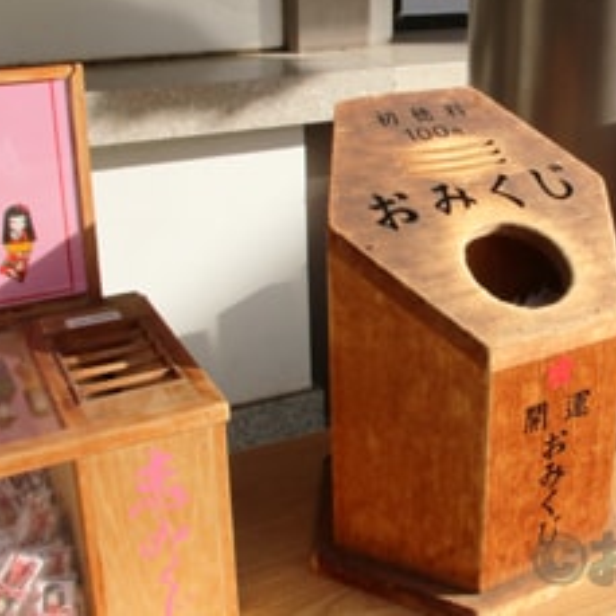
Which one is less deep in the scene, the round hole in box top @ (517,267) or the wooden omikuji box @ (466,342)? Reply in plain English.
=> Weighing the round hole in box top @ (517,267) against the wooden omikuji box @ (466,342) for camera distance, the nearer is the wooden omikuji box.
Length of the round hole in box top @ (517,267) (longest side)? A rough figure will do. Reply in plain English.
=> Measured end to end, the round hole in box top @ (517,267) is approximately 9 cm.
